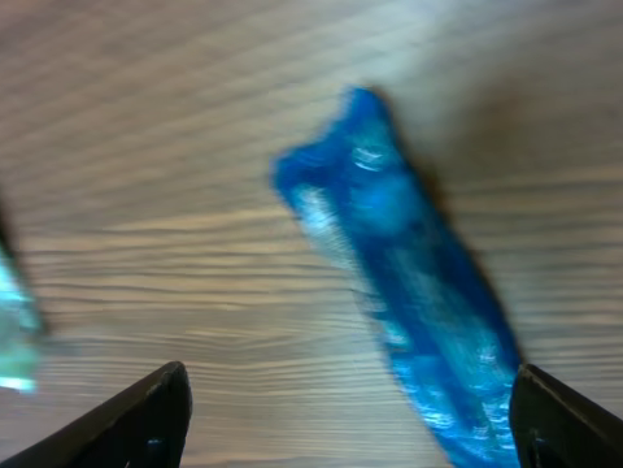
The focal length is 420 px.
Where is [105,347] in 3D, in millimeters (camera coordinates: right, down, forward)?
(-129, 72, 278)

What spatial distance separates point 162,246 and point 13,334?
11.9cm

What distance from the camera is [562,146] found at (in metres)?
0.154

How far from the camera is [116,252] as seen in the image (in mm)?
243

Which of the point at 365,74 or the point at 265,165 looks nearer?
the point at 365,74

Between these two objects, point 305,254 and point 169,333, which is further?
point 169,333

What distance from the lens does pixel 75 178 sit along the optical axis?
0.757 ft

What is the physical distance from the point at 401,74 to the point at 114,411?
0.145m

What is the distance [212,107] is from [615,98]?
0.533 feet

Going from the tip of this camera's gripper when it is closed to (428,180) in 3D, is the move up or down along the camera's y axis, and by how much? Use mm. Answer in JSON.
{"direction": "up", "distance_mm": 57}

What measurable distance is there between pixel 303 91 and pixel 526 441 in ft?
0.481

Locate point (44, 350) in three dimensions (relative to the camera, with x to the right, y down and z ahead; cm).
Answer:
(-17.8, 7.8, 29.7)

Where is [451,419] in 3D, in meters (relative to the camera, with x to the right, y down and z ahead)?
(0.067, 0.089, 0.197)

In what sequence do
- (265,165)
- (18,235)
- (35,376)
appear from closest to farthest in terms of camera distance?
(265,165) < (18,235) < (35,376)

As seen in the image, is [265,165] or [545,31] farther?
[265,165]

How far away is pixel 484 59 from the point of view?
5.94 inches

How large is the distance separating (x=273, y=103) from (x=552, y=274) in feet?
0.465

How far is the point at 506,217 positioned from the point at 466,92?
54 millimetres

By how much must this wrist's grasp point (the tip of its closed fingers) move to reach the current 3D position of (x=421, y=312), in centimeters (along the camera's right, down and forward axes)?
(4.1, 0.1, 8.9)

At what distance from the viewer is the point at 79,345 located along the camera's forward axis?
28.4cm

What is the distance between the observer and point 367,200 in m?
0.173

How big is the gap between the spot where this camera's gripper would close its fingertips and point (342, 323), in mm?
123

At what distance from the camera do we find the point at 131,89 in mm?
200

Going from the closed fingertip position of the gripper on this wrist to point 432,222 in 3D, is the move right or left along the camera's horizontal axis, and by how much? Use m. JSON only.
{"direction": "right", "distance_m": 0.044}

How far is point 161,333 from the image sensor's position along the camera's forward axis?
0.847ft

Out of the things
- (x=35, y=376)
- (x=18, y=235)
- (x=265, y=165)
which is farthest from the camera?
(x=35, y=376)

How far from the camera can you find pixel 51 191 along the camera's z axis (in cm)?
23.9
